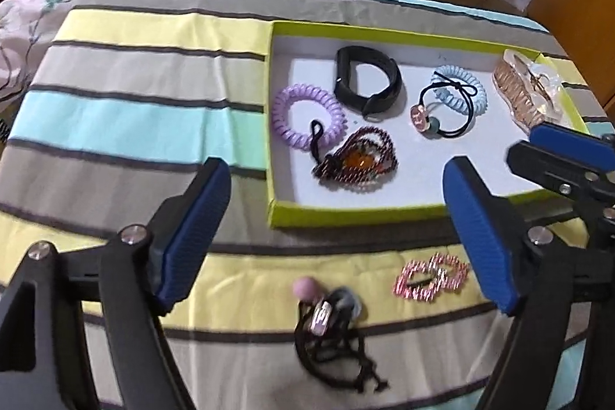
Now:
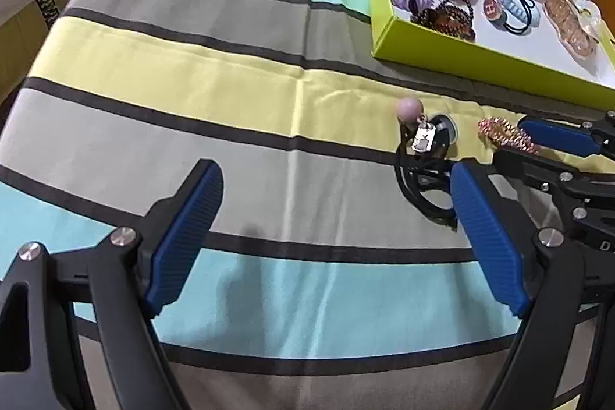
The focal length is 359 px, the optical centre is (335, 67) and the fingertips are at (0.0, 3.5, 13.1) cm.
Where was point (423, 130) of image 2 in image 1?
[319, 313]
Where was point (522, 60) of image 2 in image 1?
[440, 205]
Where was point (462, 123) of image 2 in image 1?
[375, 281]
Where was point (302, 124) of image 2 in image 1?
[197, 318]
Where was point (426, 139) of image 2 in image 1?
[321, 324]
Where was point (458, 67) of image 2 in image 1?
[366, 222]
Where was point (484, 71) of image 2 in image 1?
[401, 217]
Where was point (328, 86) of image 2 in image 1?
[219, 273]
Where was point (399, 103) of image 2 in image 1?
[294, 284]
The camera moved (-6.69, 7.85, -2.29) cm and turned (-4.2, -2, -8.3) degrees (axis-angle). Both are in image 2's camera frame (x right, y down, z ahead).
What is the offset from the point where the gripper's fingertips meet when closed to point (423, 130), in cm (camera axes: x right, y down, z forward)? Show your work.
In image 1: (319, 313)
Lens distortion: too large to triangulate
Depth by eye ~ 18.5 cm
Right of the camera ~ 4.7 cm
Down from the camera ~ 3.3 cm
From the fingertips = (right, down, depth) - fingertips = (4.7, 3.3, 18.5) - (0.0, 3.5, 13.1) = (4.7, -0.2, 5.4) cm
Would closing now pinch that exact spot? no
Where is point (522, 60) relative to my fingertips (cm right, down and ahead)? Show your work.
In image 1: (440, 205)
Lens distortion: too large to triangulate
Depth by eye ~ 21.6 cm
Right of the camera ~ 12.5 cm
Down from the camera ~ -0.5 cm
From the fingertips = (right, down, depth) - fingertips = (12.5, -0.5, 21.6) - (0.0, 3.5, 13.1) = (12.5, -4.0, 8.5) cm
Would closing now pinch that exact spot? no
